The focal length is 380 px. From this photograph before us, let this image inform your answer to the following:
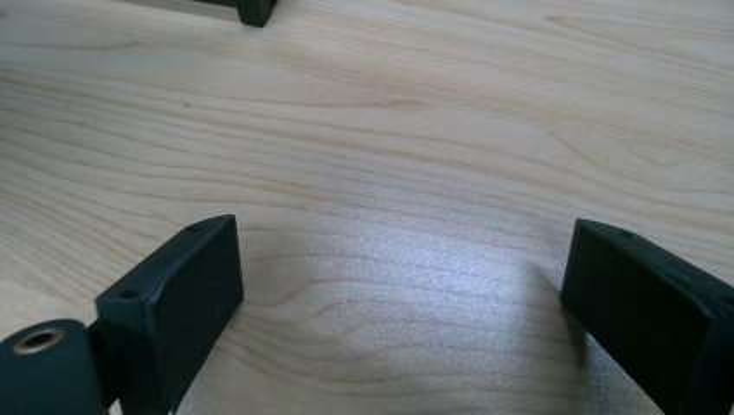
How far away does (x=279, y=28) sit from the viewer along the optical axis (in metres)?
0.08

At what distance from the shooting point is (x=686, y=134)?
0.07 meters

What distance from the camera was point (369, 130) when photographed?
6.9 centimetres

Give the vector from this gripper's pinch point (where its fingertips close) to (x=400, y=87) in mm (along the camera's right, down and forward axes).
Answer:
(-2, -30, -38)

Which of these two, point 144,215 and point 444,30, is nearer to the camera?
point 144,215

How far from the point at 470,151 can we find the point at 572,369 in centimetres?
3.7

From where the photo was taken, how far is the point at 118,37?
0.08 metres

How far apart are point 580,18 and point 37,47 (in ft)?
0.39

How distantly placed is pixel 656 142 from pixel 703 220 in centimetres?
1.6

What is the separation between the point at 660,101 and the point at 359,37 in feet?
0.20

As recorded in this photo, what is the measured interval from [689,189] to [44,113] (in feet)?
0.39

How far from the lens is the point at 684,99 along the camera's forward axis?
0.236ft

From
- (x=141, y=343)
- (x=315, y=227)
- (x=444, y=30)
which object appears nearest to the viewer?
(x=141, y=343)

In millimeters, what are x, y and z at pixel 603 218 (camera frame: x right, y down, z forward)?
(39, 2, 61)

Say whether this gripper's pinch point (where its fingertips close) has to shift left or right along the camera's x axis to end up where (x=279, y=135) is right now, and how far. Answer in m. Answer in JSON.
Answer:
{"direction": "left", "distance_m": 0.025}

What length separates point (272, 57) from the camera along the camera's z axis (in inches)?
3.06

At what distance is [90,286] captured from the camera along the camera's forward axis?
5.6cm

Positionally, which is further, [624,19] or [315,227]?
[624,19]

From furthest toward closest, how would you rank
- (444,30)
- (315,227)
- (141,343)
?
(444,30), (315,227), (141,343)

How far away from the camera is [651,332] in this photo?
37 millimetres

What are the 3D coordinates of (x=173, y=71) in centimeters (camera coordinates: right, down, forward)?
(-3.9, -2.8, 7.6)

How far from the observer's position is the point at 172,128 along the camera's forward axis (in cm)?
6.9

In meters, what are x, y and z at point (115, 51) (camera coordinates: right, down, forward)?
(-0.053, -0.033, 0.079)

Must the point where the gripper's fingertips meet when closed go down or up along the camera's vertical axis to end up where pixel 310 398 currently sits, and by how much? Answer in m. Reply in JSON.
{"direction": "down", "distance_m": 0.019}

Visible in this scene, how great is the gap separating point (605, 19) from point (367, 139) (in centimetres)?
6.1

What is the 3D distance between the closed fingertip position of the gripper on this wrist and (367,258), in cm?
5.5
